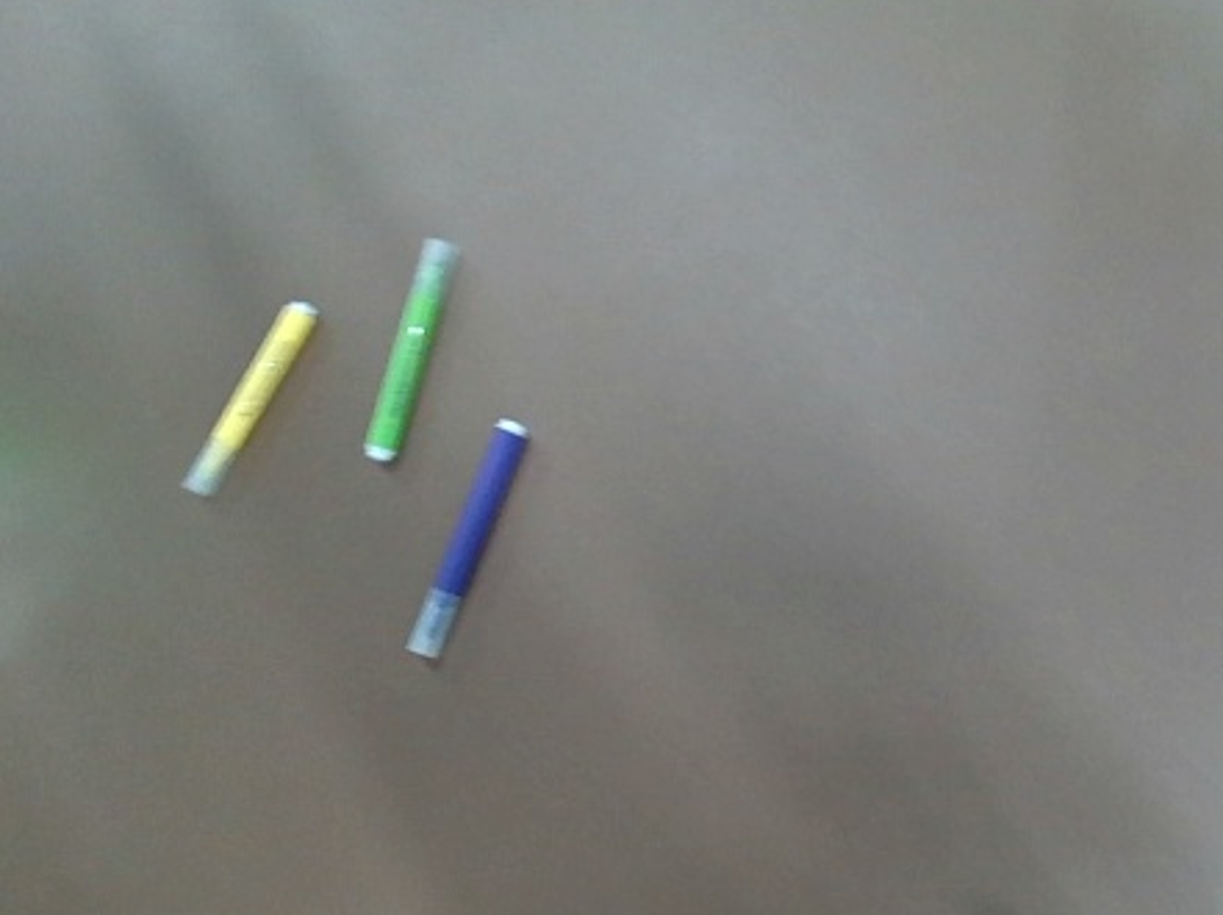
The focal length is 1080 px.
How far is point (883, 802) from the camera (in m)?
0.463
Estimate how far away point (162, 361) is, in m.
0.696
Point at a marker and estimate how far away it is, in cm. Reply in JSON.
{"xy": [506, 450], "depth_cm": 56.4}
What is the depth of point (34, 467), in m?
0.722
